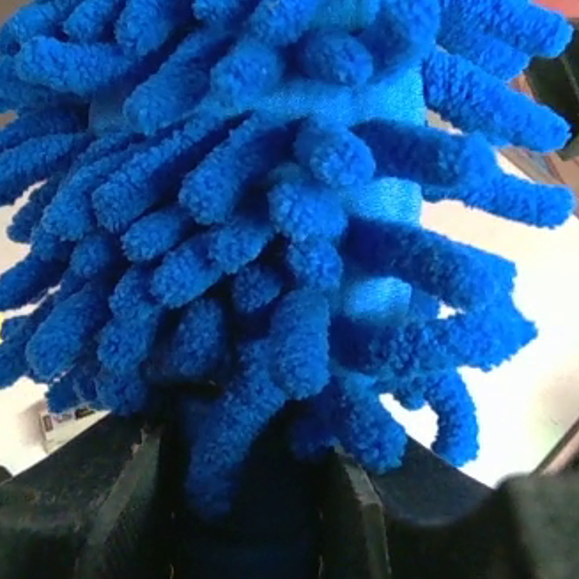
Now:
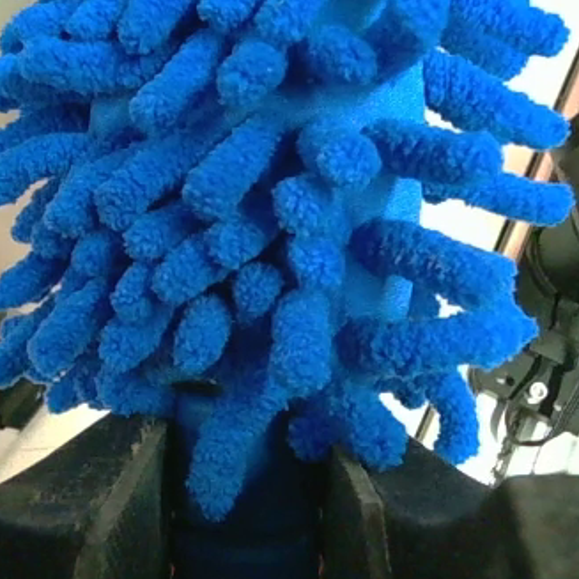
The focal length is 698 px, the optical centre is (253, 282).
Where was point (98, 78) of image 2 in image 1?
moved
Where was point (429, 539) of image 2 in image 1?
on the gripper
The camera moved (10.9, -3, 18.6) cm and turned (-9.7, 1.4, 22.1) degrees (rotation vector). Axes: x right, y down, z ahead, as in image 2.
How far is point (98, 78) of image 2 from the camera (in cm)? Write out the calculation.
Match in image 1: it moved, so can't triangulate
Depth: about 9.5 cm
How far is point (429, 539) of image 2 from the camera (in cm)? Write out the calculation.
Match in image 1: it moves with the camera, so can't triangulate
Depth: about 4.7 cm
